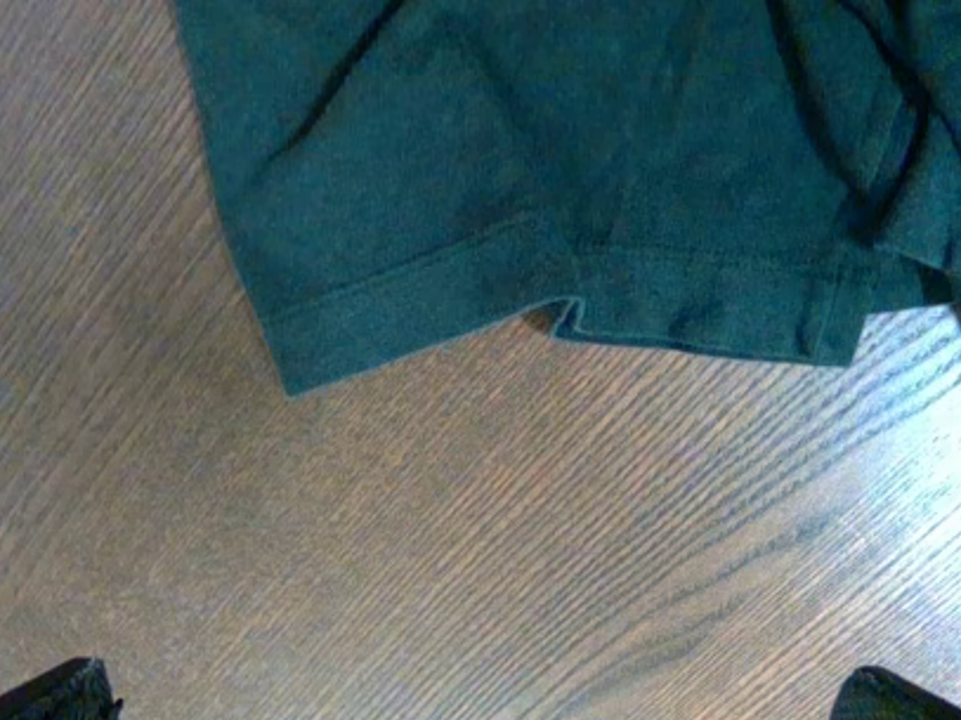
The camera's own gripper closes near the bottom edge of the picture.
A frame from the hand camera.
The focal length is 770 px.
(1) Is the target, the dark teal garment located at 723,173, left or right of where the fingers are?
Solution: right
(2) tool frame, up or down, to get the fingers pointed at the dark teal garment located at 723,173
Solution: You'd move up.
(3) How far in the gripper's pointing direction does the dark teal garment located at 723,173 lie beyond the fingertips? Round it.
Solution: Still 13 centimeters.
